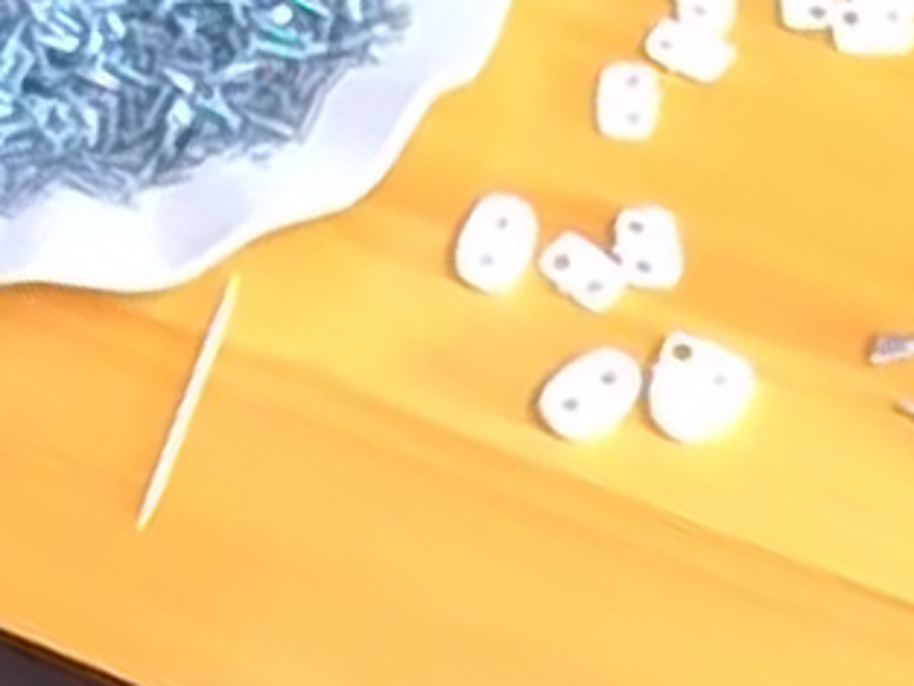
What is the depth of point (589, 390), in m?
0.43
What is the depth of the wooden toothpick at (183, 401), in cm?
44.0
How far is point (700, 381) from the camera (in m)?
0.43
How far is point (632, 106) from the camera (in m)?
0.47
